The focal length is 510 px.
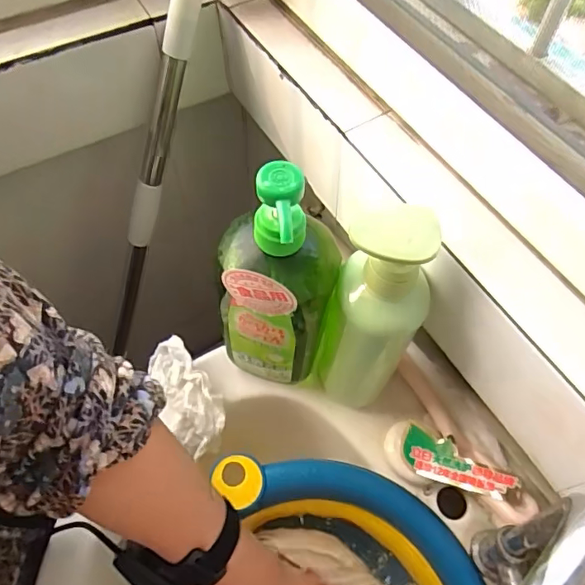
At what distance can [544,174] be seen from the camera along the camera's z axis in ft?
1.097

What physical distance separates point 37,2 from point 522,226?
0.472 metres

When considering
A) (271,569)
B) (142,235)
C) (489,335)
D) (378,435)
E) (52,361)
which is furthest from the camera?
(142,235)

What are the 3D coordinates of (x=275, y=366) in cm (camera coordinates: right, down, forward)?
(-1.6, 7.1, 48.7)

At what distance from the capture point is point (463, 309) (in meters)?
0.379

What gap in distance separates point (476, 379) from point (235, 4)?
42.4 centimetres

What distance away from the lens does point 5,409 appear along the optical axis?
261 millimetres

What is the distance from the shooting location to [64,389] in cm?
28.9

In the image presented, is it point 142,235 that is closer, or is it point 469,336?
point 469,336

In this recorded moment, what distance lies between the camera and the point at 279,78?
0.465m

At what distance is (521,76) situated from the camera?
48.2 cm

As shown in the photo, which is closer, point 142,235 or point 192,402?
point 192,402

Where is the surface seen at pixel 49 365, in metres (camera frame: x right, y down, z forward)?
(-0.136, 0.041, 0.284)

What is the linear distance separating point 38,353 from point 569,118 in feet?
1.502

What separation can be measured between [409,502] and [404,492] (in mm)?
10

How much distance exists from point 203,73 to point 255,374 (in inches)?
13.00

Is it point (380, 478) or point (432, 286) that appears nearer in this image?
point (432, 286)

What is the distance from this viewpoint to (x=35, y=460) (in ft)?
1.001

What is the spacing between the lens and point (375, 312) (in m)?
0.374

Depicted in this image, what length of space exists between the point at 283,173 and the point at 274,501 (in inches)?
13.18

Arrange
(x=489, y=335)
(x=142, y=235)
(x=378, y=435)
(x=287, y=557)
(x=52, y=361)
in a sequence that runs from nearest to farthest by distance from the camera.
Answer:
1. (x=52, y=361)
2. (x=489, y=335)
3. (x=287, y=557)
4. (x=378, y=435)
5. (x=142, y=235)

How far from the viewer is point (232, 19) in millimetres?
494

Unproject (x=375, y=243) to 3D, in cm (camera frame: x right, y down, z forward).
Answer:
(5.2, -3.1, 32.0)
